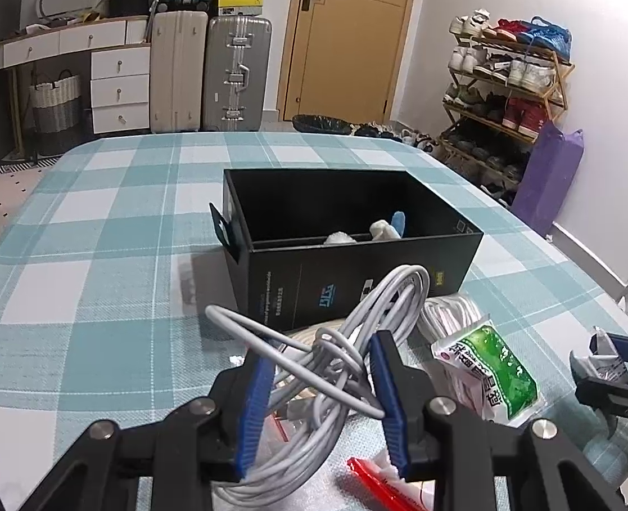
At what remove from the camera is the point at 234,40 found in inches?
60.23

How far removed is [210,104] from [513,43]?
1.589 metres

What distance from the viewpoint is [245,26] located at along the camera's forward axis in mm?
1500

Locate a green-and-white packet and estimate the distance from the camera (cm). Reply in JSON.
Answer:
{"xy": [492, 372], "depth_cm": 17.7}

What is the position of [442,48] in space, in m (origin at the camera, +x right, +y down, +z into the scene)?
(0.888, -1.445, 1.975)

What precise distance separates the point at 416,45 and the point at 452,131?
1.009 metres

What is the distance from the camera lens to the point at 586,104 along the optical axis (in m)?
1.093

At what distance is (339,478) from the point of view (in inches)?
5.95

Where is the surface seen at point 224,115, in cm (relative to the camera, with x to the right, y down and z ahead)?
(-50.6, -77.6, 177.3)

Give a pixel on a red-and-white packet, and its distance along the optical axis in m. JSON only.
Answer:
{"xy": [391, 496], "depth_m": 0.132}

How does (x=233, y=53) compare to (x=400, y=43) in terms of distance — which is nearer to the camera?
(x=233, y=53)

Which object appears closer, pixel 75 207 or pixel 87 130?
pixel 75 207

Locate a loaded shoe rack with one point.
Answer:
(510, 90)

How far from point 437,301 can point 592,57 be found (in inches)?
65.37

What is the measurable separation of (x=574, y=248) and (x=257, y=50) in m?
1.892

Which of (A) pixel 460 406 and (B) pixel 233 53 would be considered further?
(B) pixel 233 53

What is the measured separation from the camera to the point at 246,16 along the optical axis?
154.6 cm

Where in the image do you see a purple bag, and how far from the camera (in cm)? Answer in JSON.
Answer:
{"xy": [549, 181], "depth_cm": 118.5}

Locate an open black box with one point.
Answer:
(355, 237)

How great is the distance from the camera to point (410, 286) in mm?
143

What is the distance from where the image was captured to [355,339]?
12.5 centimetres

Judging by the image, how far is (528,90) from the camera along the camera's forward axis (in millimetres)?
1165

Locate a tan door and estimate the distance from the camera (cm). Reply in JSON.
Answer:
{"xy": [355, 1], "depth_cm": 197.1}
